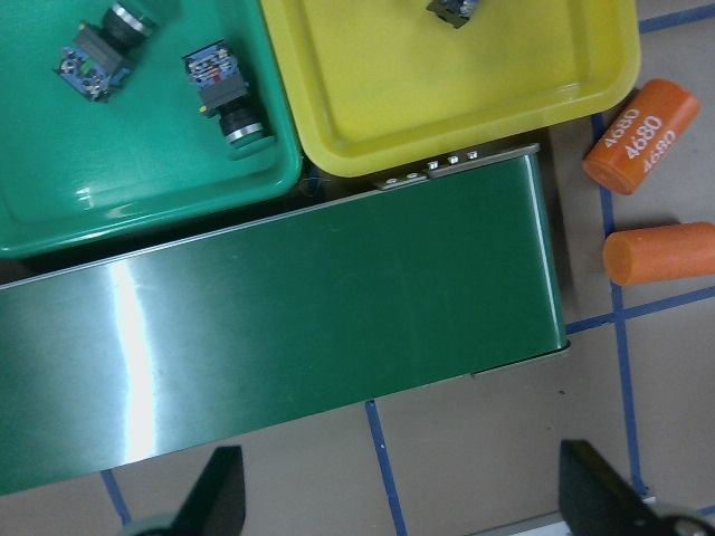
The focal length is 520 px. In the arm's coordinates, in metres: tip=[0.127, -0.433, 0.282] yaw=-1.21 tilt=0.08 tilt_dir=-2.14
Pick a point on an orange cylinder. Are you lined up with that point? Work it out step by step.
Orange cylinder: pixel (654, 120)
Going straight down, the gripper lands at: (363, 298)
Error right in the picture ≈ 0.223 m
Error up in the picture ≈ 0.123 m
Picture right, in the arm's axes = (cos(yaw), sin(yaw)) = (cos(-1.21), sin(-1.21)) = (0.353, -0.936)
Picture up, in the arm's axes = (-sin(yaw), cos(yaw)) = (0.936, 0.353)
Move = error right × picture right + error up × picture up = 0.223 × (0.353, -0.936) + 0.123 × (0.936, 0.353) = (0.194, -0.165) m
Target = tip + move = (0.127, -0.433) + (0.194, -0.165) = (0.321, -0.598) m
Length of the move = √(0.194² + (-0.165)²) = 0.255 m
Lined up (within 0.02 m)? 0.255 ≥ 0.02, so no
